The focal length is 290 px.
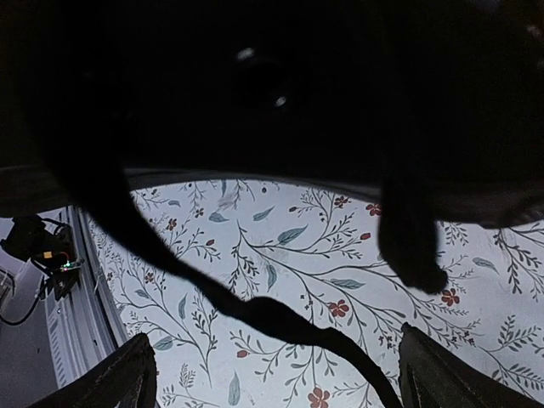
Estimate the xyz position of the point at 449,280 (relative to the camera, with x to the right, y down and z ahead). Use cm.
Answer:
(13.4, 5.9, 18.7)

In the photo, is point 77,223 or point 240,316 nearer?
point 240,316

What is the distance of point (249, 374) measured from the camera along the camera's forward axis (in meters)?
0.21

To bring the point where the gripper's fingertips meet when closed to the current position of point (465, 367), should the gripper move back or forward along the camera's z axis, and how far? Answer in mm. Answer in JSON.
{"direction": "back", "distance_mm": 34}

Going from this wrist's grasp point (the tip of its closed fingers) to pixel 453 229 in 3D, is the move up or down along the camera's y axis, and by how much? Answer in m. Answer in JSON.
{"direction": "up", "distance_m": 0.030}

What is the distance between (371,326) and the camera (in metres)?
0.20

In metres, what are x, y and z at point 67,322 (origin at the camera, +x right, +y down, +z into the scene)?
(-0.322, 0.188, 0.348)

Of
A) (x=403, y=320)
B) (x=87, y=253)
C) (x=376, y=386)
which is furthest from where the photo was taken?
(x=87, y=253)

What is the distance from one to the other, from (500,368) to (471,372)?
14.3cm

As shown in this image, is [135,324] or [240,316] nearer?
[240,316]

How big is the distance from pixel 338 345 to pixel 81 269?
1.442 ft

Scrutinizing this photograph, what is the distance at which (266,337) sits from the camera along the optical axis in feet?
0.74

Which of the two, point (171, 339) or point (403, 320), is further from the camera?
point (171, 339)

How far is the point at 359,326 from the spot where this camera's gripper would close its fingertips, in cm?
13.1

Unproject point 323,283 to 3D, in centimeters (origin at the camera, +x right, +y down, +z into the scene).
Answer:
(4.2, 6.8, 23.4)

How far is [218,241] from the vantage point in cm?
31.3

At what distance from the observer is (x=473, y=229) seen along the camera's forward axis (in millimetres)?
199

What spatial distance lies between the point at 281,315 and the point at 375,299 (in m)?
0.08

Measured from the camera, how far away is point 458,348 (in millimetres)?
156

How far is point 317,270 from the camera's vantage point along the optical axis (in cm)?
24.4

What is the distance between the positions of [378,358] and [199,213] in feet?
0.86

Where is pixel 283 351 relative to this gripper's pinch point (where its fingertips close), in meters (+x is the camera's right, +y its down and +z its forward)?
(0.007, 0.068, 0.120)

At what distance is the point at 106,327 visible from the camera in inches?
12.26

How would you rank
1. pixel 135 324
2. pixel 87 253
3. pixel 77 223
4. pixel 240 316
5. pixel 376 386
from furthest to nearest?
1. pixel 77 223
2. pixel 87 253
3. pixel 135 324
4. pixel 240 316
5. pixel 376 386

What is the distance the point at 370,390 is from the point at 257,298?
0.13 m

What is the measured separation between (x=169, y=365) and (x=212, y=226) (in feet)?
0.53

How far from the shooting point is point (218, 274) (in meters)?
0.29
